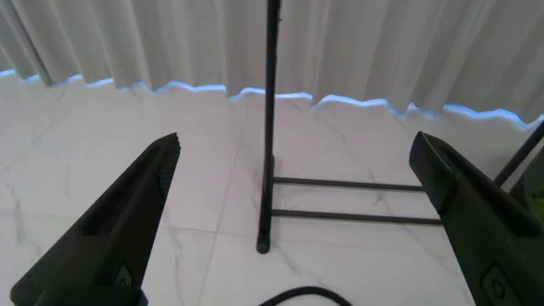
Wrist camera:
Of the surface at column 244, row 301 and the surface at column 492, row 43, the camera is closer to the surface at column 244, row 301.
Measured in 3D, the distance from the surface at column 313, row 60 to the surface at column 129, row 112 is 0.9 meters.
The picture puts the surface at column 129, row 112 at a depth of 1.4 meters.
